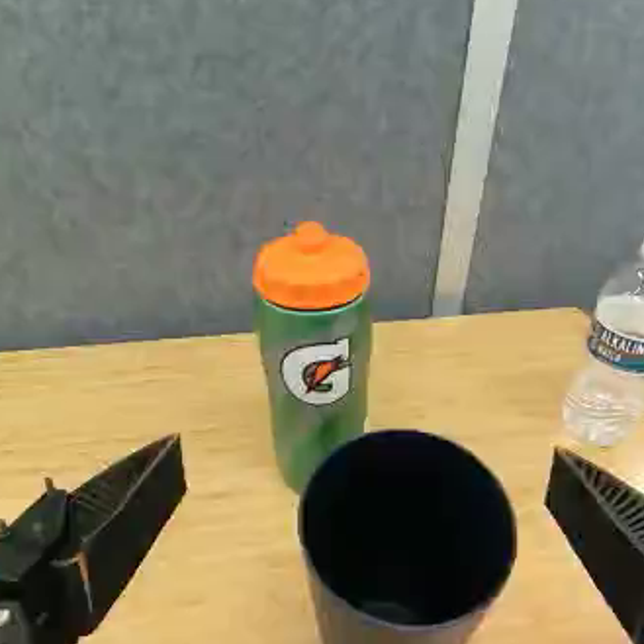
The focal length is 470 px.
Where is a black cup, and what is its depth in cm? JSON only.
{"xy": [406, 517], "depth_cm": 25.9}
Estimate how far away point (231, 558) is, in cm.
34.7
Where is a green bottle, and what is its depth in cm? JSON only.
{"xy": [314, 325], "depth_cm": 27.7}
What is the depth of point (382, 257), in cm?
56.2
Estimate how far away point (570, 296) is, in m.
0.645
